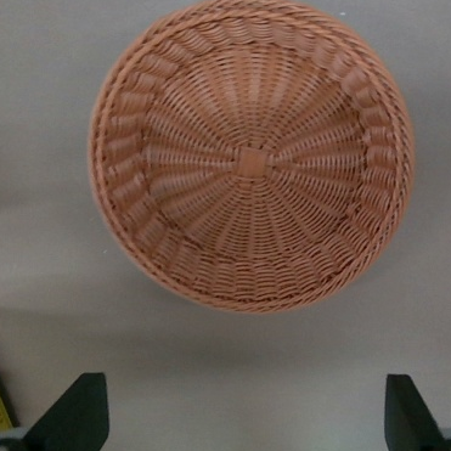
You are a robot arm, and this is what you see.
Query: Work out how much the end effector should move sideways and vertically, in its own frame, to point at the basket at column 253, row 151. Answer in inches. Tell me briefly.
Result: Go 0.7 inches to the left and 3.1 inches up.
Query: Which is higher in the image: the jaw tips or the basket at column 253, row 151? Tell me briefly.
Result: In the image, the basket at column 253, row 151 appears higher than the jaw tips.
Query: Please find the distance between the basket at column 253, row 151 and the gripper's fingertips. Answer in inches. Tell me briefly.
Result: Looks like 12.9 inches.
